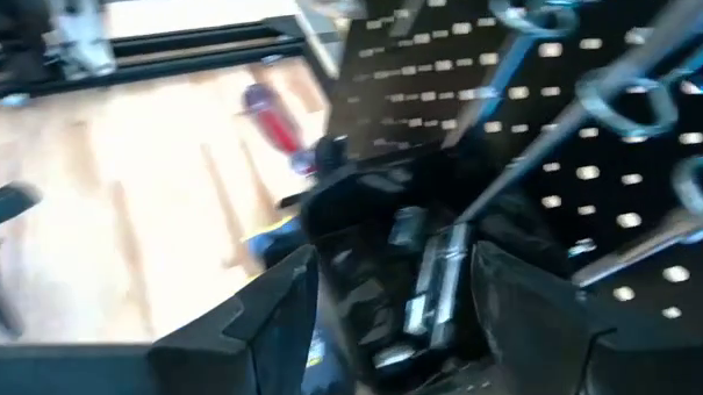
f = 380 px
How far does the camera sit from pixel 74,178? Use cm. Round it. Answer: 45 centimeters
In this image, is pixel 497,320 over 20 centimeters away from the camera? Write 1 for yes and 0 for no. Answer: 0
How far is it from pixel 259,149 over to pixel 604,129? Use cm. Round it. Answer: 43 centimeters
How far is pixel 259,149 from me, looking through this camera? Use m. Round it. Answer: 0.52 meters
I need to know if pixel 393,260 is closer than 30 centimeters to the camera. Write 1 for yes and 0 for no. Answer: 1
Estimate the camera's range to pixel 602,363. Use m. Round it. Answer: 0.06 meters
